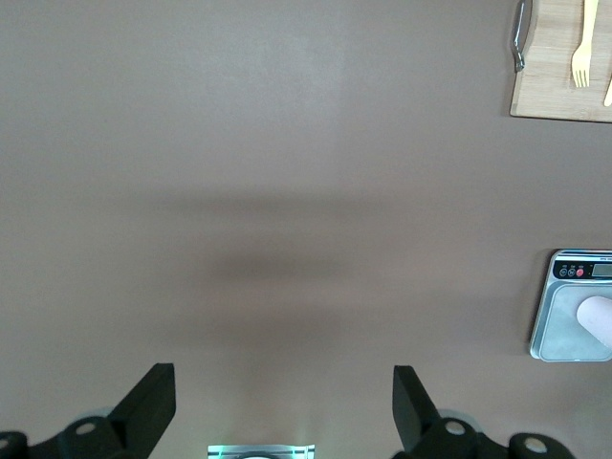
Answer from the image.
depth of the cup at (597, 319)
Answer in cm.
=> 56 cm
Depth to pixel (352, 45), please. Answer in cm.
=> 50 cm
At what distance from the camera does pixel (549, 253) appear? Answer in cm.
=> 61 cm
Camera distance of pixel (543, 297)? Answer in cm.
=> 61 cm
Depth reading at pixel (129, 211)? Answer in cm.
=> 53 cm
For this image, determine the depth of pixel (263, 320). Answer in cm.
=> 60 cm
